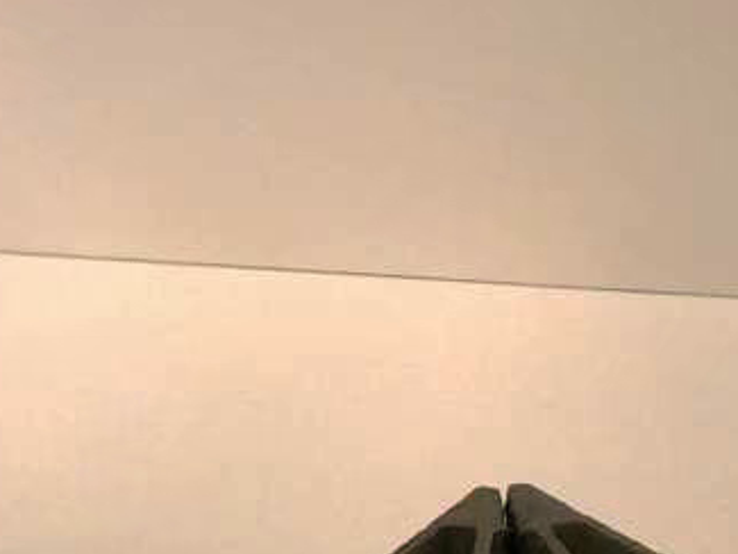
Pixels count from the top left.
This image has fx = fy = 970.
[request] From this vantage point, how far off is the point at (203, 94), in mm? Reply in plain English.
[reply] In this image, the depth of the point at (203, 94) is roughly 729 millimetres.
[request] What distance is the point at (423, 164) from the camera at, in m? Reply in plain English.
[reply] In this image, the depth of the point at (423, 164) is roughly 0.709 metres.
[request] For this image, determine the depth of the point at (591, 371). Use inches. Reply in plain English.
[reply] The distance between the lens and the point at (591, 371) is 25.9 inches.
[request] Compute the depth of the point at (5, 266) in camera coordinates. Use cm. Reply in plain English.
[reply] Relative to the camera, the point at (5, 266) sits at a depth of 86.9 centimetres.
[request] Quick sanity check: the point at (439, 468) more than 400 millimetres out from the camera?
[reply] Yes
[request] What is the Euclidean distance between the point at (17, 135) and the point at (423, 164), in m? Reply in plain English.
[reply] The Euclidean distance from the point at (17, 135) to the point at (423, 164) measures 0.334 metres.
